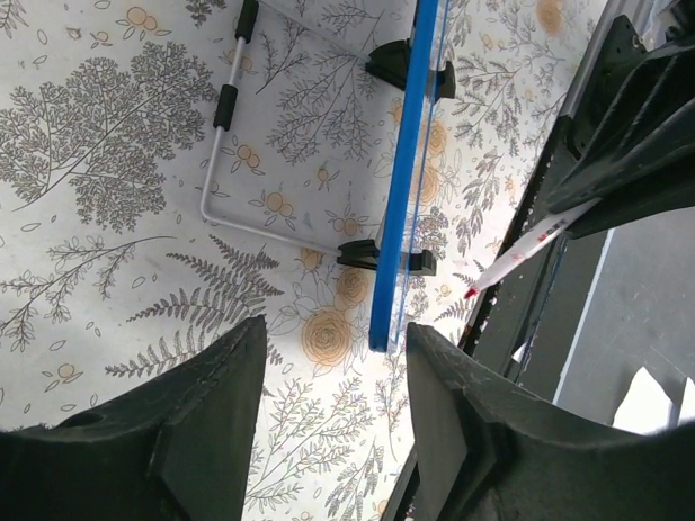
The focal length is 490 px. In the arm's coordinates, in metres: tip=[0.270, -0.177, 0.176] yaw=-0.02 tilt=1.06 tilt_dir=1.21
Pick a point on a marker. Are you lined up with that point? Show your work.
Marker: at (553, 224)
Spot straight below the gripper: (194, 326)
Gap right in the picture ~ 0.125 m
Gap up in the picture ~ 0.051 m
Picture right, in the arm's axes = (cos(yaw), sin(yaw)) = (cos(-0.02), sin(-0.02)) = (1.000, -0.020)
Picture up, in the arm's axes = (-sin(yaw), cos(yaw)) = (0.020, 1.000)
Move = gap right * picture right + gap up * picture up = 0.125 * (1.000, -0.020) + 0.051 * (0.020, 1.000) = (0.126, 0.048) m
Goal = tip + move = (0.270, -0.177) + (0.126, 0.048) = (0.396, -0.129) m
Distance to move = sqrt(0.126**2 + 0.048**2) = 0.135 m
Lined up (within 0.02 m)? 0.135 >= 0.02, so no
